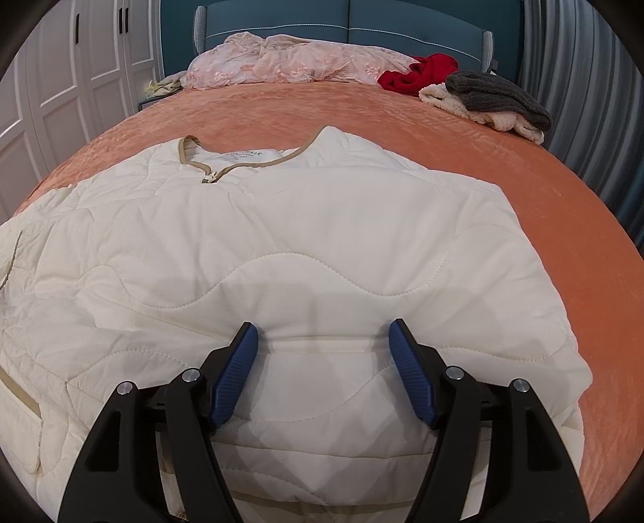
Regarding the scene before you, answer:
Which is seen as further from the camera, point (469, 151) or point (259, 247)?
point (469, 151)

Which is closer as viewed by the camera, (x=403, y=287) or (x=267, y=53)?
(x=403, y=287)

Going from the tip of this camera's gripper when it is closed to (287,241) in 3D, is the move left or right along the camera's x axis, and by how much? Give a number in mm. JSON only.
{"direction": "left", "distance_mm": 20}

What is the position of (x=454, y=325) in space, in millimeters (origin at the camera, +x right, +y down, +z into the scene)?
(61, 29, 99)

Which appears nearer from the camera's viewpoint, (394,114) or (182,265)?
(182,265)

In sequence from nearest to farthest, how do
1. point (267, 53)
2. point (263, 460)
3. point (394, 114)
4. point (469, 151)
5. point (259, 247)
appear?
point (263, 460), point (259, 247), point (469, 151), point (394, 114), point (267, 53)

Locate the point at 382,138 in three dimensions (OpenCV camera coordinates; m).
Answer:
(0.093, -0.186, 0.335)

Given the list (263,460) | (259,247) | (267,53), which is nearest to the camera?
(263,460)

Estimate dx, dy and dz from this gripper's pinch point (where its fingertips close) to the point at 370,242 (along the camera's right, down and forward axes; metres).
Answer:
(0.026, -0.047, 0.005)

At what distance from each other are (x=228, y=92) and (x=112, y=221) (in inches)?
31.76

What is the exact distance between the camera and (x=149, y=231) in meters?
0.150

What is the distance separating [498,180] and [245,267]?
0.369m

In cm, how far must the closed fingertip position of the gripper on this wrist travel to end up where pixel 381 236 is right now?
6.1

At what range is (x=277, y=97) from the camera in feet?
1.869

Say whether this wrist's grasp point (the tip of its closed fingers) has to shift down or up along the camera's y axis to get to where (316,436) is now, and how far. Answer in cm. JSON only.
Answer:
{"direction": "down", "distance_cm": 2.6}

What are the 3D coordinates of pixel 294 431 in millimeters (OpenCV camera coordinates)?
(-10, 62, 74)

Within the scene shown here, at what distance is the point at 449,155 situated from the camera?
320 millimetres

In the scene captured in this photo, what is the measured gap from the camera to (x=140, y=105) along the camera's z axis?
1.140 m

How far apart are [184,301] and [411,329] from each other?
0.367 ft

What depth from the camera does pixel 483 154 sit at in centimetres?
36.6

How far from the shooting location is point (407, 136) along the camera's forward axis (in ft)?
1.173

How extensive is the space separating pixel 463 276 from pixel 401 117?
0.485 m

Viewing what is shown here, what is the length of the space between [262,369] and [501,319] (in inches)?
4.47

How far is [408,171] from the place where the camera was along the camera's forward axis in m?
0.184

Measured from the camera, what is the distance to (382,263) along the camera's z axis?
125 millimetres

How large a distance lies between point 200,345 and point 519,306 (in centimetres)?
16.1

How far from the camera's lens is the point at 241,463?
63 millimetres
